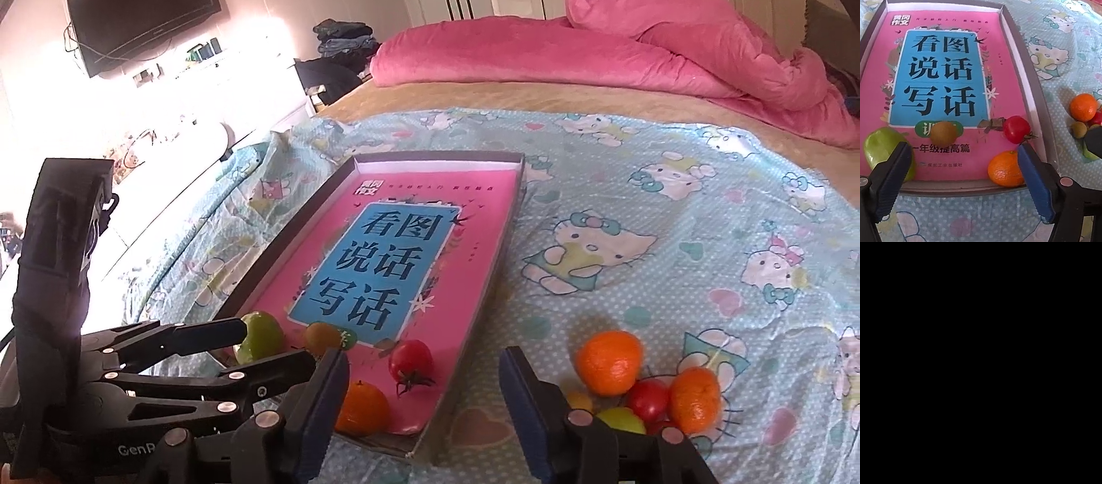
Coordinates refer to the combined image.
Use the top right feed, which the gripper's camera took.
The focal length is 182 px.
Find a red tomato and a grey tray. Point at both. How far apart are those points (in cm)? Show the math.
Red tomato: pixel (1016, 129), depth ~ 17.8 cm
Grey tray: pixel (1039, 107), depth ~ 19.8 cm
Difference across the image ~ 4.0 cm
Depth difference = 19.8 - 17.8 = 2.0 cm
Straight-line distance = sqrt(difference across the image**2 + depth difference**2) = sqrt(4.0**2 + 2.0**2) = 4.5 cm
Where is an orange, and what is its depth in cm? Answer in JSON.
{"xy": [1003, 169], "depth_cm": 14.3}
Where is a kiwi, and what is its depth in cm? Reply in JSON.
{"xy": [943, 133], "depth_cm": 16.6}
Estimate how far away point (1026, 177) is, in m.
0.096
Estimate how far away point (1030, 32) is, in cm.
33.1
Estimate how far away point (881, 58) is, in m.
0.228
